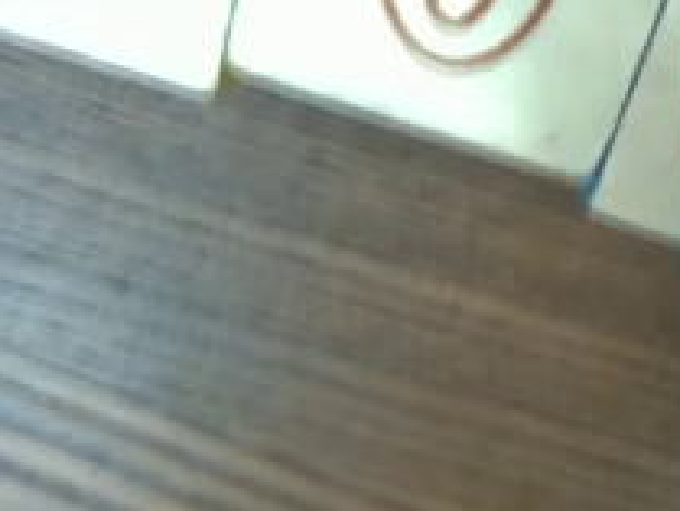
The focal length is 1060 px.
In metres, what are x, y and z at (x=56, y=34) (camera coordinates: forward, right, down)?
(0.087, -0.021, -0.017)

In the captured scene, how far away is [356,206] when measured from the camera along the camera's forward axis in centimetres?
11.9

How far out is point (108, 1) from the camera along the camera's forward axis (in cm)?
8.5

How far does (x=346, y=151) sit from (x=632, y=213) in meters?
0.04

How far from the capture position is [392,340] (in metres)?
0.12

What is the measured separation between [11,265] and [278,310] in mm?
31

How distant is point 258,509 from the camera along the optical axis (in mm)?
135

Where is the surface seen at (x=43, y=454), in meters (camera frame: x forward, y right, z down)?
(0.137, -0.036, 0.025)

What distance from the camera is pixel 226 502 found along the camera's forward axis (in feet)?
0.45

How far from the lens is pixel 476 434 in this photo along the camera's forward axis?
0.414 ft

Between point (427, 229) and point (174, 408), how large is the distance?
3.9 centimetres

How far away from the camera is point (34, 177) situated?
4.89 inches

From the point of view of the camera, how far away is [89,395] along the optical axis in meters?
0.13

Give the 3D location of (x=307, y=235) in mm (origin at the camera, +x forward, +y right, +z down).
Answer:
(121, -3, -2)

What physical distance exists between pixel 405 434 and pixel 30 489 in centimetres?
4.9

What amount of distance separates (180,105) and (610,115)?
0.05 metres

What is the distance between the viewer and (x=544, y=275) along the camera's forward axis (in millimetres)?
118
